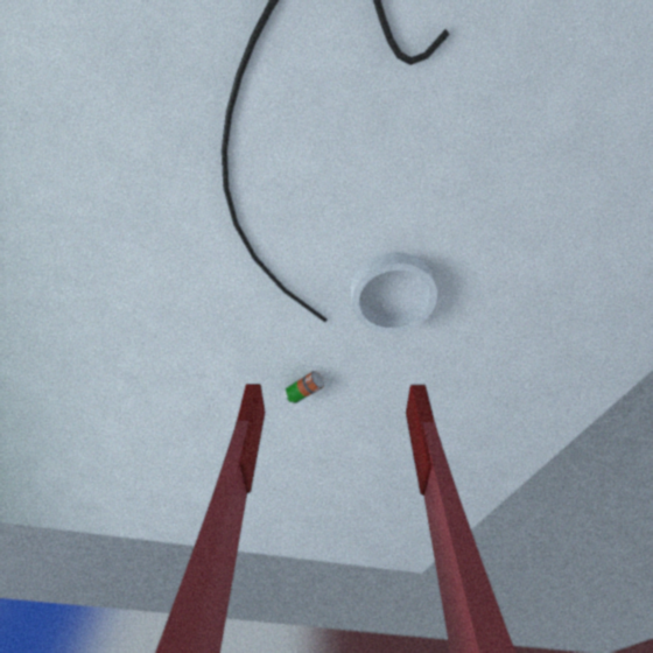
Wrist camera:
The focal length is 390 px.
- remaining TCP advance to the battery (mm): 253
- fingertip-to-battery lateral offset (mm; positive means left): 36
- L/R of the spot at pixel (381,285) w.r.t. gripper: right
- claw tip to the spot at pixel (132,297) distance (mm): 381
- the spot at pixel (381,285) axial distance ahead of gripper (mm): 272
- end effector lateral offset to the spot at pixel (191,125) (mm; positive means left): 125
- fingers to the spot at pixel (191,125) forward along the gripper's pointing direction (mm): 266
